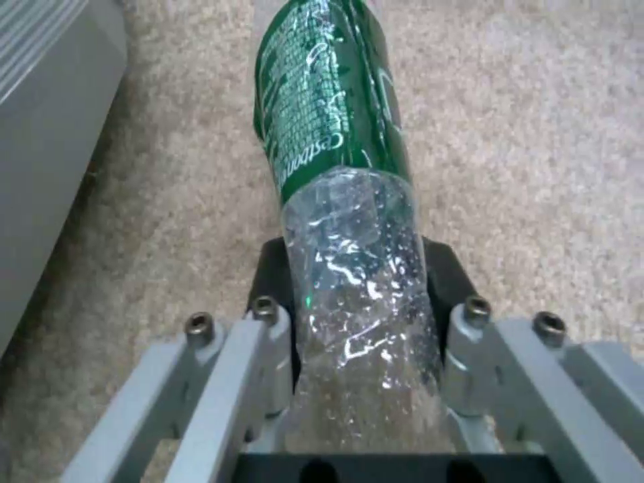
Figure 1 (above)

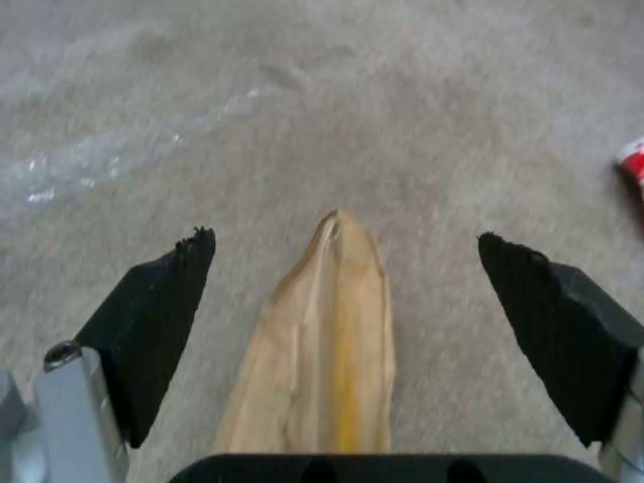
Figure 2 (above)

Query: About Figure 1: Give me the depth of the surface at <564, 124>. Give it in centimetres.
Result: 18.4 centimeters
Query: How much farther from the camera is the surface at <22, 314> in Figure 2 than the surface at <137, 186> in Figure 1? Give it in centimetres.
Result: 5.0 centimeters
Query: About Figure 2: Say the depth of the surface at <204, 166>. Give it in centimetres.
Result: 30.5 centimeters
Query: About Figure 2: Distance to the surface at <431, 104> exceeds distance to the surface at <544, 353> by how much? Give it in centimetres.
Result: 29.7 centimeters
